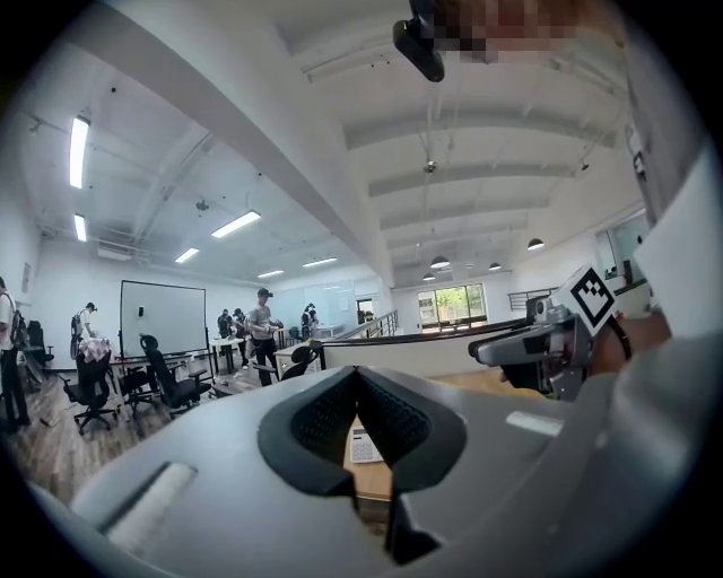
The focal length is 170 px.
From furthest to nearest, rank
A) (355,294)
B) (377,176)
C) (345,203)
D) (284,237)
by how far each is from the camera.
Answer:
(355,294)
(284,237)
(377,176)
(345,203)

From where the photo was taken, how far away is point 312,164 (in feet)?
3.859

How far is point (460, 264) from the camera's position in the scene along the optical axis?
649.6 centimetres

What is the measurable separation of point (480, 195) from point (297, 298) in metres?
7.174

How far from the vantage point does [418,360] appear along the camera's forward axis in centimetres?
105.1

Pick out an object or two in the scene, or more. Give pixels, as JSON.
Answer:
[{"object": "calculator", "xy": [365, 444]}]

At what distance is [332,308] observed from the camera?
6.294m

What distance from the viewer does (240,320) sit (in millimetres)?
4105

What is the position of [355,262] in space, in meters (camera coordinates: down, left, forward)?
(-0.952, 0.101, 6.458)

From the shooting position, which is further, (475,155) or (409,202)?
(409,202)

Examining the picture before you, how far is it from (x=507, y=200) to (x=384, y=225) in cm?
409.0

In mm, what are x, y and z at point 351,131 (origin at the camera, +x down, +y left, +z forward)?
(-2405, 91, 2077)

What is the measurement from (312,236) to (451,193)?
4266 millimetres

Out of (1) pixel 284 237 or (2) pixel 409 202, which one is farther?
(1) pixel 284 237

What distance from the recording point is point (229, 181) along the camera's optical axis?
94.98 inches

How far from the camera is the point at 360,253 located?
2906mm

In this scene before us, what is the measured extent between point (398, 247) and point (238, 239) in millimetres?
5502

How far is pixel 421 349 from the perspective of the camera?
105.5 cm
